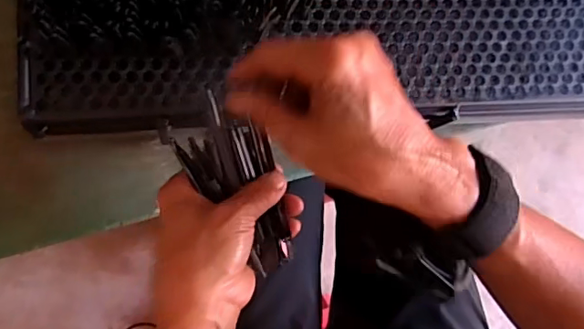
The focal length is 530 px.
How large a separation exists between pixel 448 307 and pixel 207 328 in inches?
11.34

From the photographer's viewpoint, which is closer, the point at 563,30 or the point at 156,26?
the point at 156,26

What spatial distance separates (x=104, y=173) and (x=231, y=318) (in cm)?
18.3

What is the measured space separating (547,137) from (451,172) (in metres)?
0.90

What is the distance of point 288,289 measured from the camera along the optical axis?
1.606 feet

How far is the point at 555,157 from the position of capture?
3.610 ft

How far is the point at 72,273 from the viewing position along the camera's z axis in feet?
3.10

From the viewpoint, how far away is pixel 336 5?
1.296 feet

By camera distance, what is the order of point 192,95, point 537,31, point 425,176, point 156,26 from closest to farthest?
point 425,176 → point 156,26 → point 192,95 → point 537,31

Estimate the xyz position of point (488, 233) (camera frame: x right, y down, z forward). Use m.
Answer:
(0.099, 0.035, 0.277)

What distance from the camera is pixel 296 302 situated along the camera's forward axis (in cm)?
48.4

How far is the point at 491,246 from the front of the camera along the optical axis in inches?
11.07

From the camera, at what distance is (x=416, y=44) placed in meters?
0.40

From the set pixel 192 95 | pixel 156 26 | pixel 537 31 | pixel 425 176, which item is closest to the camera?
pixel 425 176

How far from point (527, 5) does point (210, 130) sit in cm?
26.5

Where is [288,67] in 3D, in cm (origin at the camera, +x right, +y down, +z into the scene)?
(-0.3, -5.0, 27.5)

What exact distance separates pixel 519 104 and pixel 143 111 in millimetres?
274

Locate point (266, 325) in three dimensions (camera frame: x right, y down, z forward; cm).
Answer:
(-2.4, 14.5, 47.1)

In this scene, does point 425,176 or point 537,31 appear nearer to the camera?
point 425,176

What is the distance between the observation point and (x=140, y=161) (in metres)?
0.43

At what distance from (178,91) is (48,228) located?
0.16 m

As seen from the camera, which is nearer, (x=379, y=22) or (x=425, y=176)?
(x=425, y=176)

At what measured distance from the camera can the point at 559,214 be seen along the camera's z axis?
1078mm
